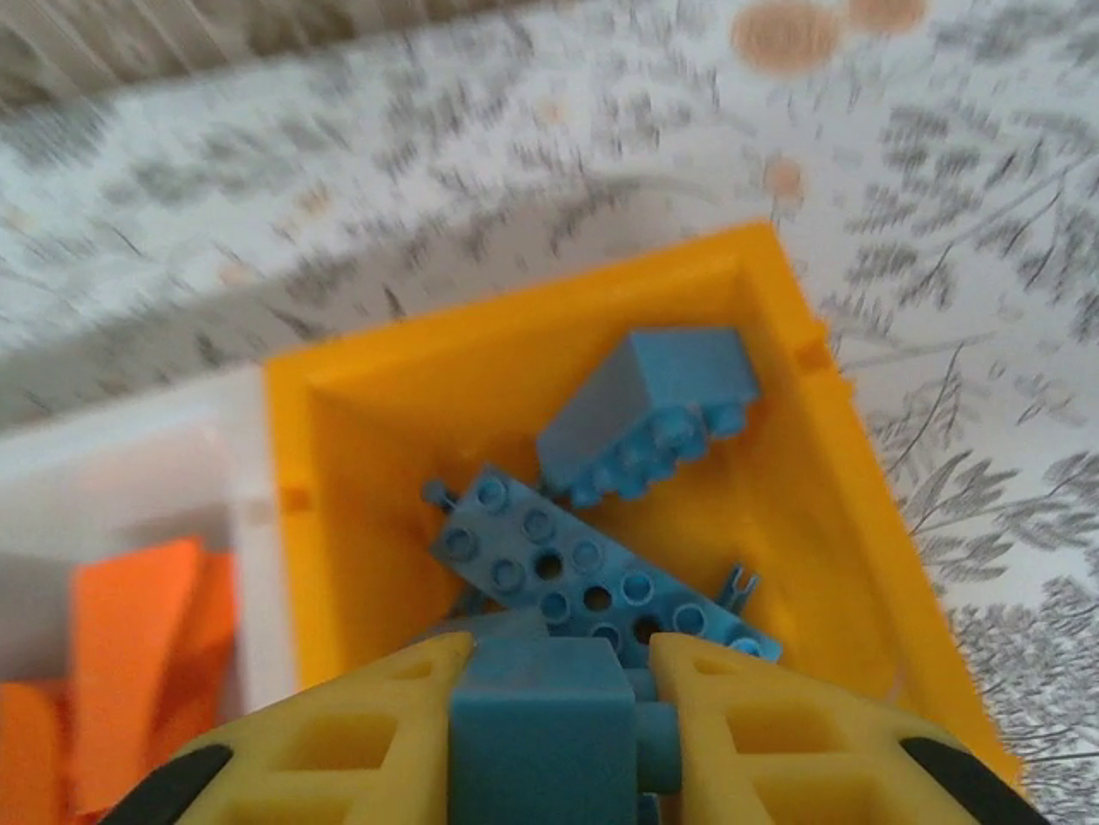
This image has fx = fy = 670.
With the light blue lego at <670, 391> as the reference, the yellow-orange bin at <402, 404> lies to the left in the picture.
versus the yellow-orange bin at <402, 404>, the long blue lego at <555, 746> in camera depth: closer
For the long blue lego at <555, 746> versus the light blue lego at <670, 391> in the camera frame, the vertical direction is down.
